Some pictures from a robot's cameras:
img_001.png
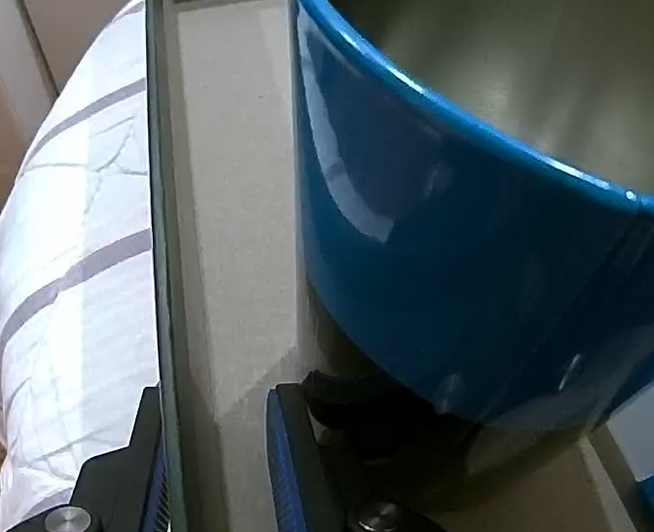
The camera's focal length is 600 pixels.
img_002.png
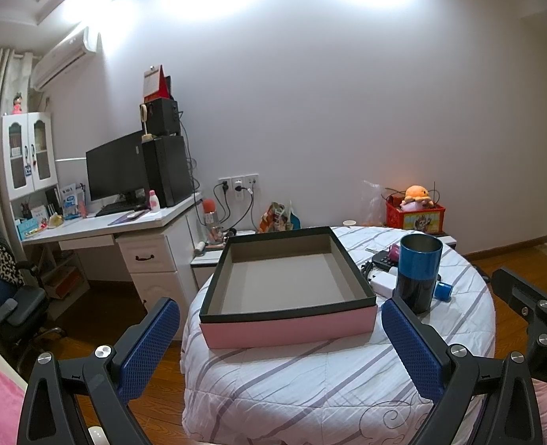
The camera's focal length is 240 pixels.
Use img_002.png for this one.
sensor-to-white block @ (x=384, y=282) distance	37.2 centimeters
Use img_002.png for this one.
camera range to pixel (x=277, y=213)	139.1 centimeters
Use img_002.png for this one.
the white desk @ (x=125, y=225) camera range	99.3 centimeters
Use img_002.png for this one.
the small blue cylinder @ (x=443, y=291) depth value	31.5 centimeters
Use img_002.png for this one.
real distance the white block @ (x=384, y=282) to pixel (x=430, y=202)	111.8 centimeters
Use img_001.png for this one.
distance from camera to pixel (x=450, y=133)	4.9 centimeters
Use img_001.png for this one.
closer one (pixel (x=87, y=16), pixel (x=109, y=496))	pixel (x=109, y=496)
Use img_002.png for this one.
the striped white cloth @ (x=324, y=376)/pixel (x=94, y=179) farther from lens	pixel (x=94, y=179)
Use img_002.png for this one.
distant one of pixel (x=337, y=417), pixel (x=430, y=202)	pixel (x=430, y=202)
